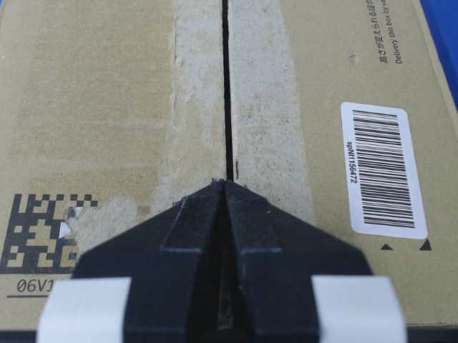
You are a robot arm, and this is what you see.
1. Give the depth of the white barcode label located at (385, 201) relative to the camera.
Approx. 17.3 cm
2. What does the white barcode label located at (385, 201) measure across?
Approx. 2.8 cm
